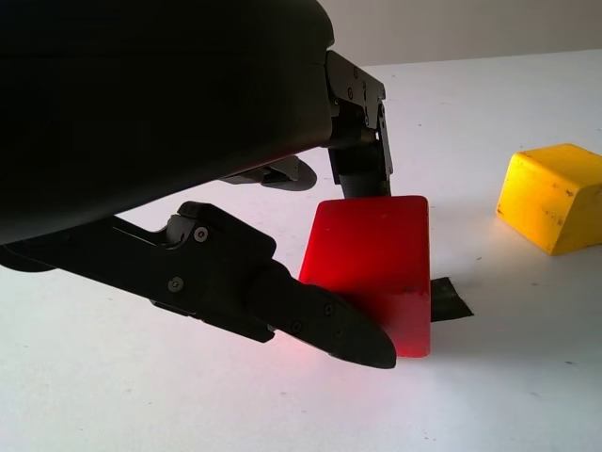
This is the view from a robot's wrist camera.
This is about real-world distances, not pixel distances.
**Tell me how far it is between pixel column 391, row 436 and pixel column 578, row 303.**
About 4.7 inches

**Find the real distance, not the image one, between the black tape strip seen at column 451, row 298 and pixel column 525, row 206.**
About 3.1 inches

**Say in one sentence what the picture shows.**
A black robotic gripper is positioned around a red block on a white surface, with a yellow block off to the right.

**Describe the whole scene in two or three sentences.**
A black gripper with jointed fingers reaches in from the left and closes around a red block. The block is over a white surface, with a dark strip just beside it. A yellow block sits to the right, and a plain pale background is visible at the top.

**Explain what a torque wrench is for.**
A torque wrench tightens a bolt or nut to a set amount of turning force.

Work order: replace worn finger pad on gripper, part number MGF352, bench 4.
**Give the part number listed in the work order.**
Part number MGF352

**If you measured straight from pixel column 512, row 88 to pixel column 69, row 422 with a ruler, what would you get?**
About 19.4 inches

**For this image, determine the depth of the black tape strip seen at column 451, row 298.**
About 7.4 inches

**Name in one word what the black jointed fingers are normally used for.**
Gripping

